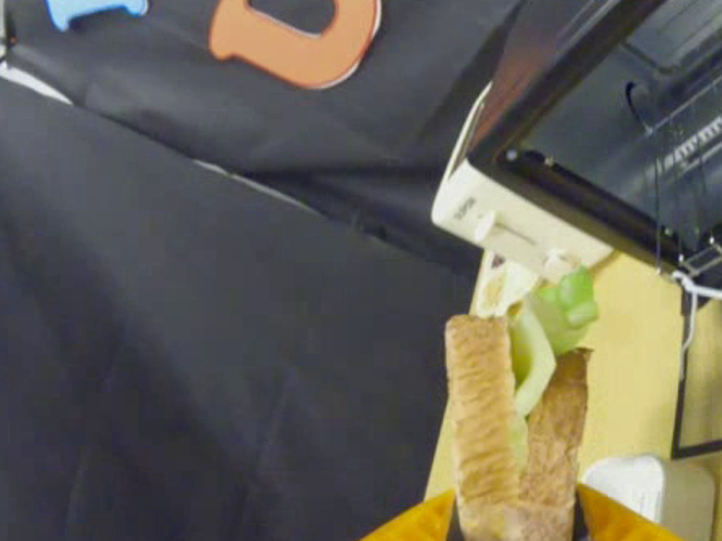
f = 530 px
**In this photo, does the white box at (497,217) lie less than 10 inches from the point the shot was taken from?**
No.

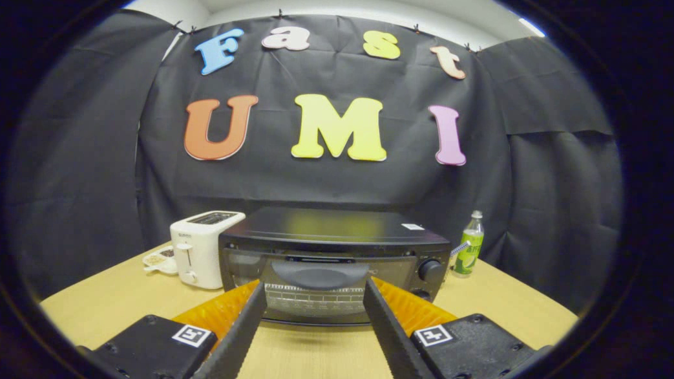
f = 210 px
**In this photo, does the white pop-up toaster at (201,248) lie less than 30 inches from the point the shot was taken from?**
Yes.

